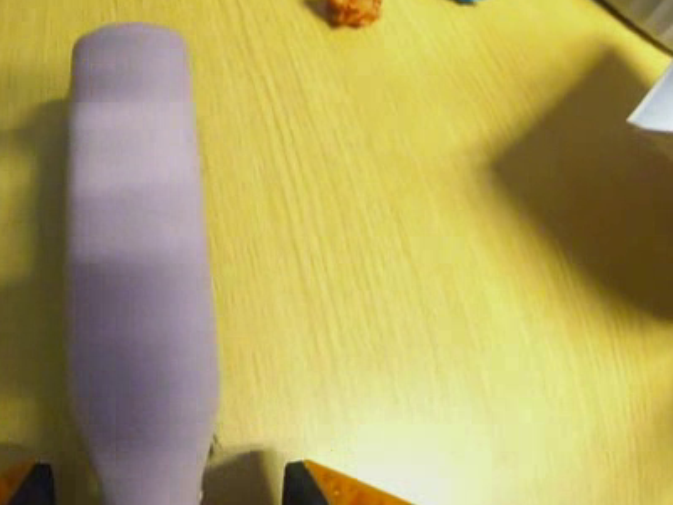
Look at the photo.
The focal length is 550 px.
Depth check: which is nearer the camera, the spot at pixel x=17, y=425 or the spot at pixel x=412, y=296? spot at pixel x=17, y=425
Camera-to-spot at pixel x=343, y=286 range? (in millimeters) 177
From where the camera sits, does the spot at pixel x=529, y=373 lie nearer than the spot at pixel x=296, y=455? no
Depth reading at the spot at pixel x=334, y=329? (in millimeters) 171
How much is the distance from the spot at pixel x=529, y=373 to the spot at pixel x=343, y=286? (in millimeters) 81
